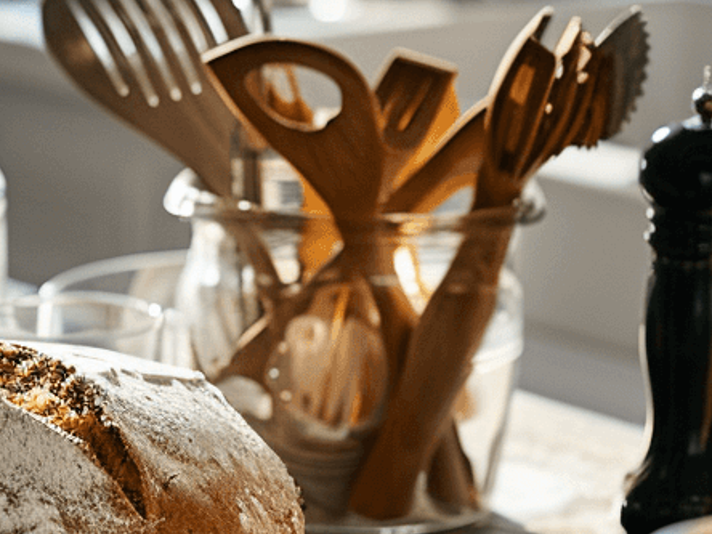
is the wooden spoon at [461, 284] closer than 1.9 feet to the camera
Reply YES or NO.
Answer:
NO
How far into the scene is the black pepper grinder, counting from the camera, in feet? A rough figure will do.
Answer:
Estimated at 4 feet.
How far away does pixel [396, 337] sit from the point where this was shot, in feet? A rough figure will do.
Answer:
Estimated at 5 feet.
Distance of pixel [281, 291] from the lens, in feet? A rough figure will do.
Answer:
Around 5 feet.
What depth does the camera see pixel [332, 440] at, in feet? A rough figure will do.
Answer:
5 feet or so.
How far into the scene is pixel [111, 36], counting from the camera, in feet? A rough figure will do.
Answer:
About 5 feet.
